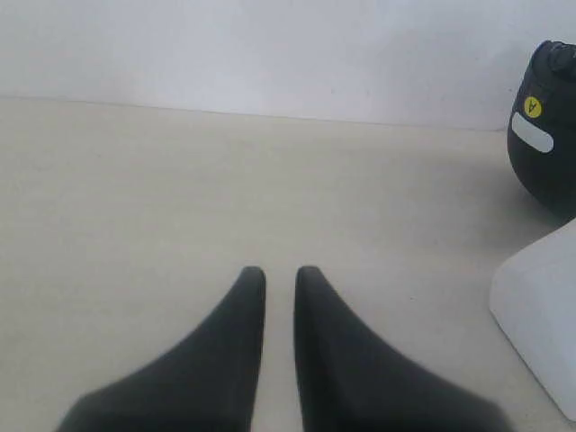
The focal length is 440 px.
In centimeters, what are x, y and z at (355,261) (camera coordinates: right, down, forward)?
(6.6, 6.2, 42.2)

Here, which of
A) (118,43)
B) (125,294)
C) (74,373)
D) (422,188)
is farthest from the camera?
(118,43)

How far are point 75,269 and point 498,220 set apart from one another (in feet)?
1.420

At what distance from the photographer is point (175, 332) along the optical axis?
34.1 cm

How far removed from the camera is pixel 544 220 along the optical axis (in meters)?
0.499

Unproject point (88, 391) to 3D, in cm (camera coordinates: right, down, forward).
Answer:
(-13.1, 13.0, 29.7)

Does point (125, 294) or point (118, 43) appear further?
point (118, 43)

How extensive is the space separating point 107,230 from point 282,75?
0.351m

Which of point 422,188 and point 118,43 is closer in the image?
point 422,188

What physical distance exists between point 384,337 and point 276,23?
0.449 meters

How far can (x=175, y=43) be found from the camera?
635mm

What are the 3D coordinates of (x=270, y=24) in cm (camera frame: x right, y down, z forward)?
(-2.2, -23.7, 61.6)

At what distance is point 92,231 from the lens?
0.436 m

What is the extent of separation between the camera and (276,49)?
0.636m

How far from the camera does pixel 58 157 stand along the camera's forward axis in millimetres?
551

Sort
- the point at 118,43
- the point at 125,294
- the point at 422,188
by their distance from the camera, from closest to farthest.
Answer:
the point at 125,294 < the point at 422,188 < the point at 118,43

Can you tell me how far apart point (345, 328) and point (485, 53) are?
0.653 metres

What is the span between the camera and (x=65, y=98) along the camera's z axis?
0.691 metres

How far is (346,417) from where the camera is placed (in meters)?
0.054

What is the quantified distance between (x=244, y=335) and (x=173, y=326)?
11.40 inches

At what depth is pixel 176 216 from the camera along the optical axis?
46.5 centimetres

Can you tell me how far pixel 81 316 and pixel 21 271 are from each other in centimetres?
8.2
